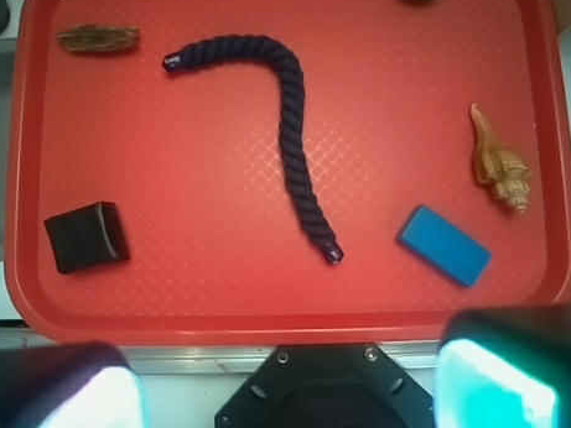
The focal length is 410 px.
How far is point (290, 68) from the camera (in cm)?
29.0
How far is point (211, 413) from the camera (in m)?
0.282
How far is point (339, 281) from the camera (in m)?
0.285
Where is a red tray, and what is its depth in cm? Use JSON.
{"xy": [227, 295], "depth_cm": 28.3}
